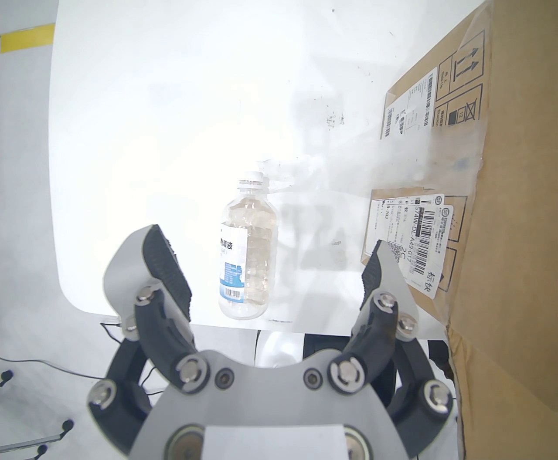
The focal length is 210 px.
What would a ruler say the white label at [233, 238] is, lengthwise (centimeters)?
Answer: 8.9 cm.
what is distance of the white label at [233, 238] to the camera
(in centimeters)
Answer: 23.5 cm.
